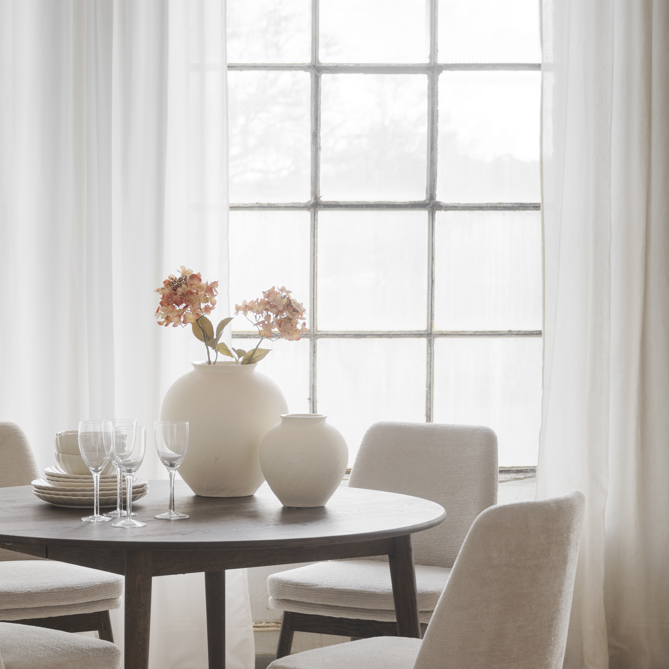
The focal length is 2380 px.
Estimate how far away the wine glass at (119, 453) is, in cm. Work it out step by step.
Edge pixels: (122, 420), (122, 524)
Physical size ≈ 23.4 cm
Size in pixels = 524 - 420 = 104 px
Distance from the camera = focal length · physical size / size in pixels = 2380 · 23.4 / 104 = 535.5 cm
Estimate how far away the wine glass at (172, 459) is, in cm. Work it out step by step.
Edge pixels: (171, 421), (171, 520)
Physical size ≈ 21.9 cm
Size in pixels = 520 - 421 = 99 px
Distance from the camera = focal length · physical size / size in pixels = 2380 · 21.9 / 99 = 526.5 cm
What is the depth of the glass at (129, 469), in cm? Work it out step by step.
Edge pixels: (132, 421), (132, 525)
Physical size ≈ 22.3 cm
Size in pixels = 525 - 421 = 104 px
Distance from the camera = focal length · physical size / size in pixels = 2380 · 22.3 / 104 = 510.3 cm
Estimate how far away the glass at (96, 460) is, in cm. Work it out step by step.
Edge pixels: (94, 419), (99, 524)
Physical size ≈ 23.0 cm
Size in pixels = √((99 - 94)² + (524 - 419)²) = 105 px
Distance from the camera = focal length · physical size / size in pixels = 2380 · 23.0 / 105 = 521.3 cm
